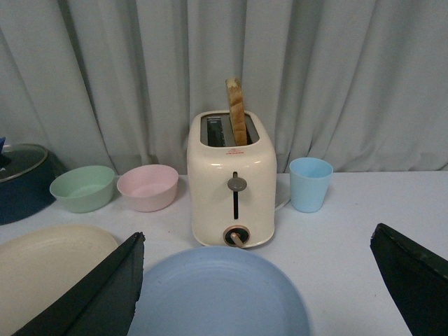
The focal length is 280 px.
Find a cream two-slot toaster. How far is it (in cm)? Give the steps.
Position in the image: (232, 178)
Endpoints: (188, 179), (276, 179)
Size in pixels = 276 - 188 = 88 px
True size: about 12.3 cm
Distance = focal length * true size / size in pixels = 280 * 12.3 / 88 = 39.1 cm
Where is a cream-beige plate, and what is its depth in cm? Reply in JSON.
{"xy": [44, 262], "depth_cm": 43.0}
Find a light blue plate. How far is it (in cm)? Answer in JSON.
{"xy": [212, 290], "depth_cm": 37.8}
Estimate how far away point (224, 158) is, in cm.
37.2
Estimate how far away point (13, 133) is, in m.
0.574
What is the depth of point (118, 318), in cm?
8.5
